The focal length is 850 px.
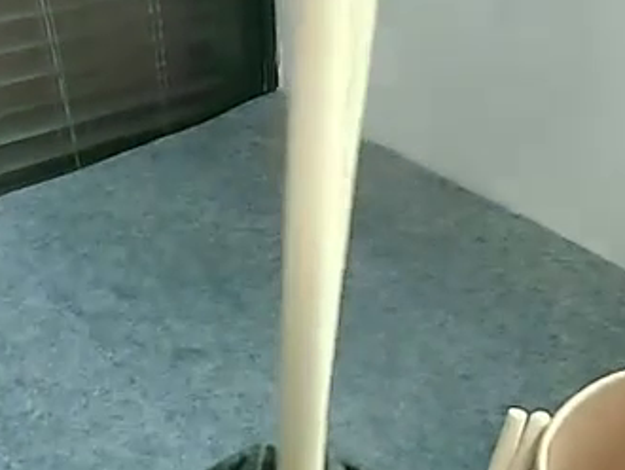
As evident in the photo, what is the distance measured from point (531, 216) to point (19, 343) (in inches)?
14.35

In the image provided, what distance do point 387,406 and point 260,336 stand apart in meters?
0.096

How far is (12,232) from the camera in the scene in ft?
2.048

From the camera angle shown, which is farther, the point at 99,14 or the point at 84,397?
the point at 99,14

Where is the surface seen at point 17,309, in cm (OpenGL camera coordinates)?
(-18.5, -4.8, -54.8)

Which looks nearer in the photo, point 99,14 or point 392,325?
point 392,325

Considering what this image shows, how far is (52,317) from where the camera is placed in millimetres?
541

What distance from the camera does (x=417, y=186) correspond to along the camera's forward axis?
66.9cm

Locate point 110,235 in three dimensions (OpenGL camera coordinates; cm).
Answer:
(-14.2, -0.1, -61.5)

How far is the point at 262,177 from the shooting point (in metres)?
0.681

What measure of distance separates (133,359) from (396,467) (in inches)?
6.80

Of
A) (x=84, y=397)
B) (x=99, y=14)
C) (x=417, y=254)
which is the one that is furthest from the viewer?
(x=99, y=14)

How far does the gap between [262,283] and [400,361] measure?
4.58 inches

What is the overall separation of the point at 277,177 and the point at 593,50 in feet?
0.842

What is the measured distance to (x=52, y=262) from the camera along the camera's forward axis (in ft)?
1.942

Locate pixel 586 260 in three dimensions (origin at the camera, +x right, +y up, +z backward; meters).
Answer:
(0.188, -0.017, -0.578)

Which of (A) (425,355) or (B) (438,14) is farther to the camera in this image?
(B) (438,14)

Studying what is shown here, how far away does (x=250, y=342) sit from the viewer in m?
0.514

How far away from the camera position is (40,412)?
1.546ft

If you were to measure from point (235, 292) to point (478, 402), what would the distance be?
17.7 cm

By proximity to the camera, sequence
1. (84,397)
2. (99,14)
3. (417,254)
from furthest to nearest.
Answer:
(99,14)
(417,254)
(84,397)

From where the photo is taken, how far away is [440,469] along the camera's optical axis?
1.392 feet

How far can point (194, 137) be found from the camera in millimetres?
741
